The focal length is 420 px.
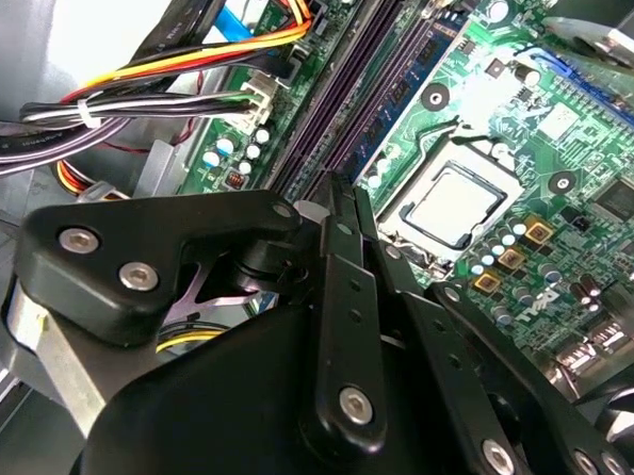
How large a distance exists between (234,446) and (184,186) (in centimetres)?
17.4

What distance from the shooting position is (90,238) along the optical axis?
0.076m

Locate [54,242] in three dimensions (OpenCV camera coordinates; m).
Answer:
(-0.045, 0.001, 0.071)

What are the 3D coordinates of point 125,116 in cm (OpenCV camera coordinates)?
(-6.6, -4.1, 14.2)

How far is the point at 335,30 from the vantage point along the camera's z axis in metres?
0.170

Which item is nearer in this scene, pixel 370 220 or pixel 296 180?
pixel 370 220

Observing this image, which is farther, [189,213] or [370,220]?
[370,220]

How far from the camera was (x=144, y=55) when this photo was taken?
0.433 ft

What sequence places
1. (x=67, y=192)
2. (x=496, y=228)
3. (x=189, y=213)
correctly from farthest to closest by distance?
(x=496, y=228) > (x=67, y=192) > (x=189, y=213)

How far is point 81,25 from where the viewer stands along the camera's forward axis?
19.2 centimetres

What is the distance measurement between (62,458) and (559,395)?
22.6 cm

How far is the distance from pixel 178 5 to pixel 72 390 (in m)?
0.105

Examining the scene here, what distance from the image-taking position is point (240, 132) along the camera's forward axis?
194mm

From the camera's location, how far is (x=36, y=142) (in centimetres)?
14.1

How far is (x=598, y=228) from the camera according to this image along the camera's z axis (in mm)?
212

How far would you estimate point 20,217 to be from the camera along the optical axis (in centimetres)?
17.7

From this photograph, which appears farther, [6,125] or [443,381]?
[6,125]

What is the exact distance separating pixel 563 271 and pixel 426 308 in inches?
6.41

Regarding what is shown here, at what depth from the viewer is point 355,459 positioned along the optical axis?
0.061 m

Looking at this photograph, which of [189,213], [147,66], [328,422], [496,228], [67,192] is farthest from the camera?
[496,228]

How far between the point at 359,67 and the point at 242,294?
0.364 feet

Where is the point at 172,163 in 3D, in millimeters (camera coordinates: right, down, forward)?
(-75, -38, 215)

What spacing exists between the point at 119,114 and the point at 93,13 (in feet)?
0.287
